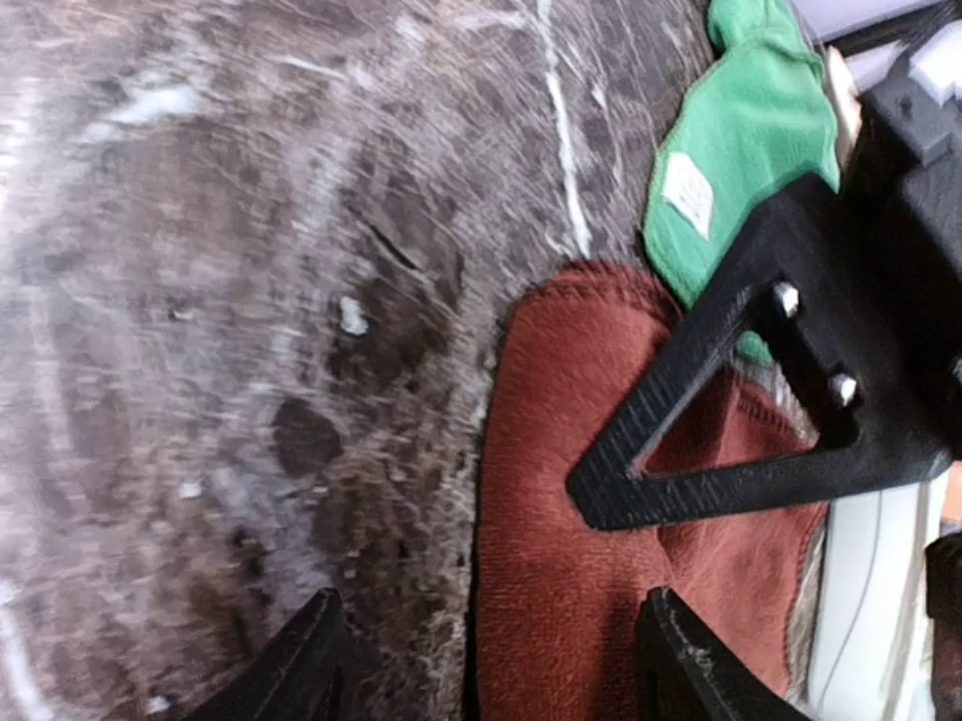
Which border of the frame, right or left, lies nearest the bright green towel seen at <755, 125>?
right
After giving the photo a quarter turn to the left, is the gripper below or above the small white tag seen at <685, 189>?
below
Does dragging the small white tag seen at <685, 189> leftward take it away from the middle of the image?
no
